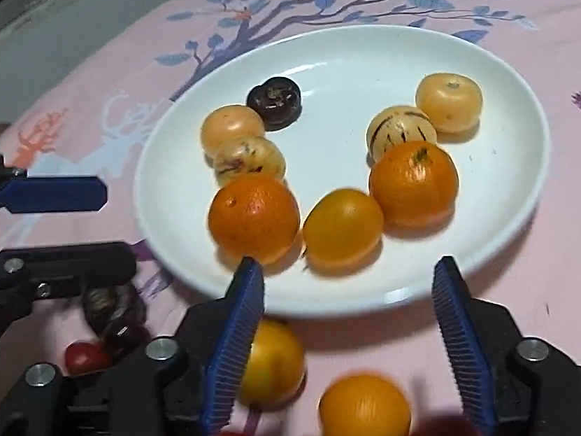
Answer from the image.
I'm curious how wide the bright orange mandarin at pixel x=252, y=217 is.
1.8 inches

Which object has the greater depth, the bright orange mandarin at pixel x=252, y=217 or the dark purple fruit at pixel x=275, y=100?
the dark purple fruit

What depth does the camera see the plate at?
13.6 inches

